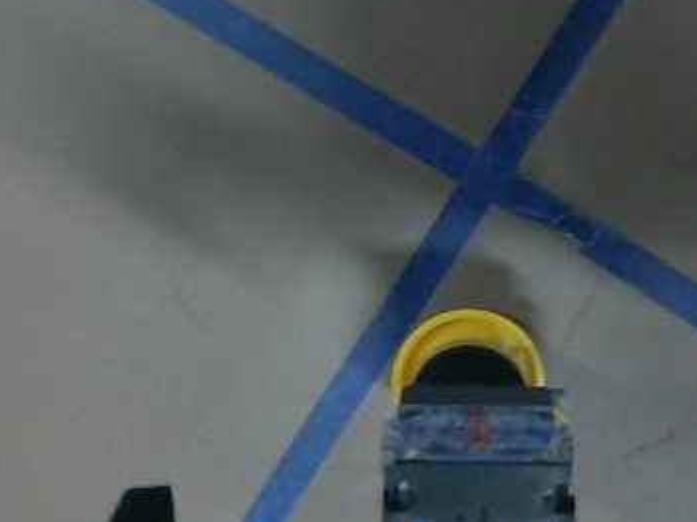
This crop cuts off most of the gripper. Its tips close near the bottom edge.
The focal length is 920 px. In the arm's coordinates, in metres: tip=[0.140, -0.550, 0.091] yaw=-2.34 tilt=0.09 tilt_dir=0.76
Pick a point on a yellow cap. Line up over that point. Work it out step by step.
Yellow cap: pixel (459, 327)
Where the gripper would land: (451, 469)
Offset right in the image ≈ 0.001 m
Offset up in the image ≈ 0.009 m
Image right, in the arm's axes = (cos(yaw), sin(yaw)) = (cos(-2.34), sin(-2.34)) = (-0.696, -0.718)
Image up, in the arm's axes = (-sin(yaw), cos(yaw)) = (0.718, -0.696)
Move = offset right · image right + offset up · image up = 0.001 · (-0.696, -0.718) + 0.009 · (0.718, -0.696) = (0.006, -0.007) m
New position = tip + move = (0.140, -0.550) + (0.006, -0.007) = (0.146, -0.557) m
Length of the move = √(0.006² + (-0.007)²) = 0.009 m
Already lined up (within 0.02 m)? 0.009 < 0.02, so yes
